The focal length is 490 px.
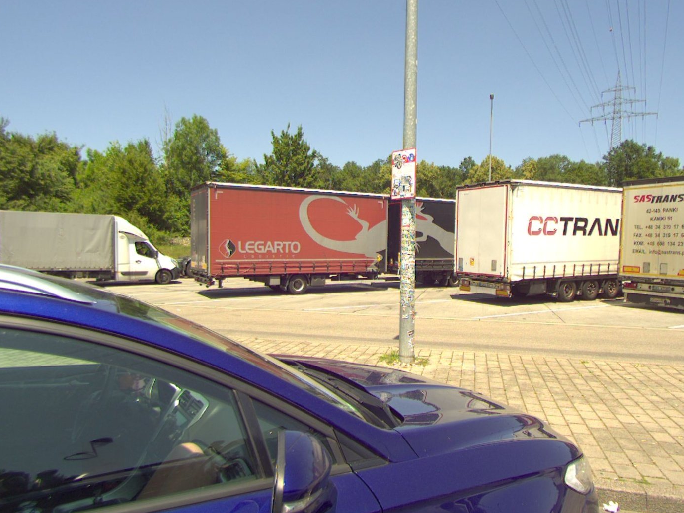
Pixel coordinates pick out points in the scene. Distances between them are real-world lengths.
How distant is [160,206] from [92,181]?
11.5 metres

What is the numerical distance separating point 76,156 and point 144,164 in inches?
527

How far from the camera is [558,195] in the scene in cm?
1703

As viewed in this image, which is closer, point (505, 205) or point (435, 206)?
point (505, 205)

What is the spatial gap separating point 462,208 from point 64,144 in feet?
154

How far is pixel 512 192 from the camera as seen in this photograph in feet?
51.0

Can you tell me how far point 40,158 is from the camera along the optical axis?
3923 cm

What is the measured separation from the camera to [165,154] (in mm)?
41282

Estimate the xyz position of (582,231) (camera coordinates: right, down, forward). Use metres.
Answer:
(8.70, -0.87, 17.70)

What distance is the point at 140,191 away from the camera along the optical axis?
3727 centimetres

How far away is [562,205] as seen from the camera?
673 inches

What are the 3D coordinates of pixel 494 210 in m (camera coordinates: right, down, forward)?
(5.05, -1.46, 16.20)

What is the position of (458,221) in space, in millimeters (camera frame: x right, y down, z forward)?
(4202, -1200, 17683)

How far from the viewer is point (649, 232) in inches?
608

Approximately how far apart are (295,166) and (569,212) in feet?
98.0

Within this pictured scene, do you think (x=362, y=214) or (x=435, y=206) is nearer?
(x=362, y=214)

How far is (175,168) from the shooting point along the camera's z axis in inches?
1615

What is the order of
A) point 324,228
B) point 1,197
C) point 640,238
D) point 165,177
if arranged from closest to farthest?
point 640,238
point 324,228
point 1,197
point 165,177

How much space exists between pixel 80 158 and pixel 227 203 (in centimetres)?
3632

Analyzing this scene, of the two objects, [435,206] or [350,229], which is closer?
[350,229]

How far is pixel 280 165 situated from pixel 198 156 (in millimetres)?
7678

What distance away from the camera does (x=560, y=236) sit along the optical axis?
1719 centimetres

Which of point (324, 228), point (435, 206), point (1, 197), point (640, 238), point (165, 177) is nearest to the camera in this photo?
point (640, 238)
